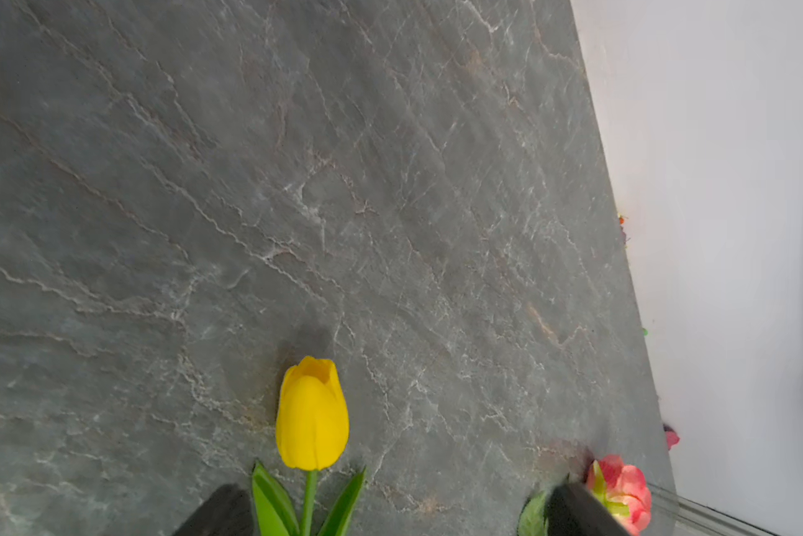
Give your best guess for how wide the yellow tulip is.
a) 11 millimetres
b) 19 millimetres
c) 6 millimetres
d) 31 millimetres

d) 31 millimetres

